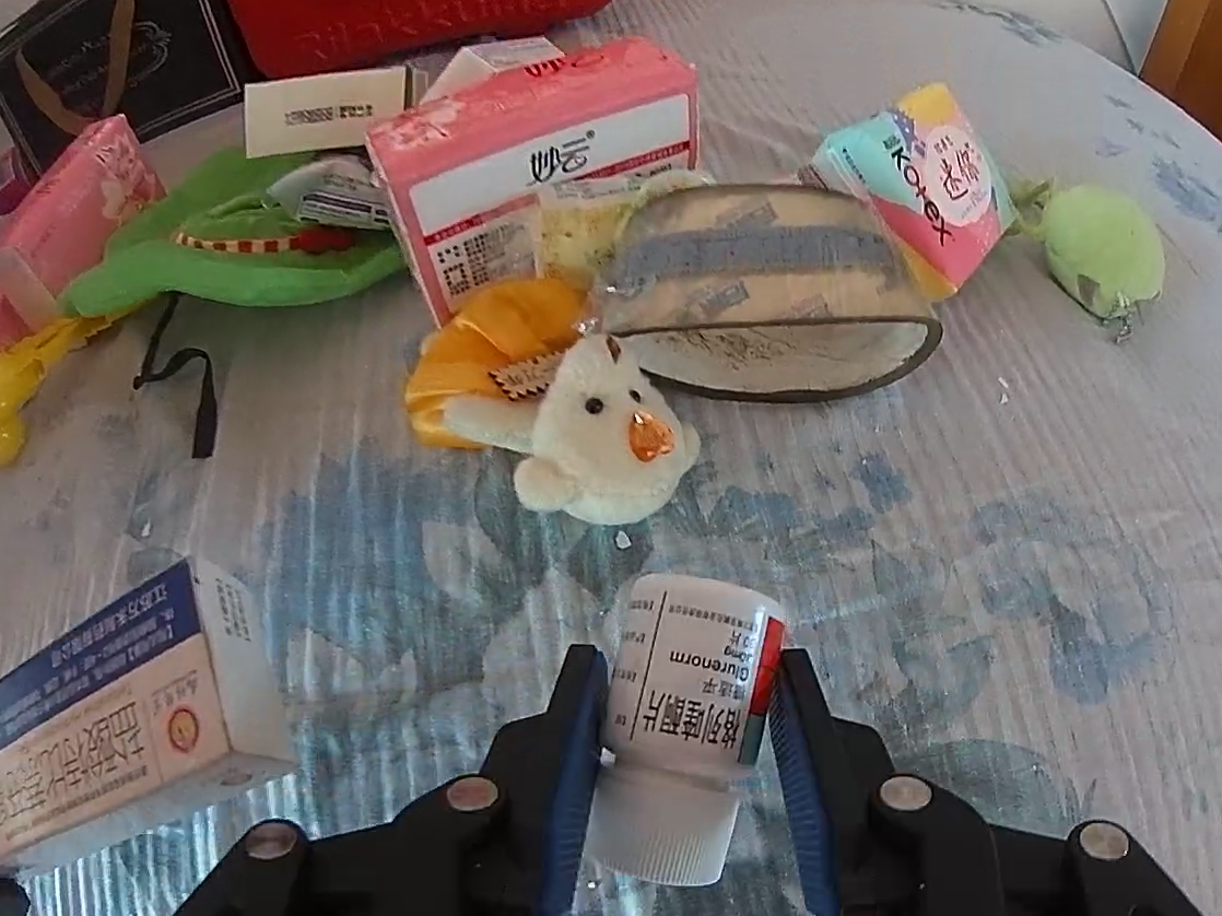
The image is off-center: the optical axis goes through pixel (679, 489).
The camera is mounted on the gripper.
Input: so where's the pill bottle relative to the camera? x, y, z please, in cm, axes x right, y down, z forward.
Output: [0.2, 2.6, 10.3]
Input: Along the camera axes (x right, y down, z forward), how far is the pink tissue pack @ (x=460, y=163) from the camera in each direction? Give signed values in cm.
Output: [-7.1, -10.6, 18.7]
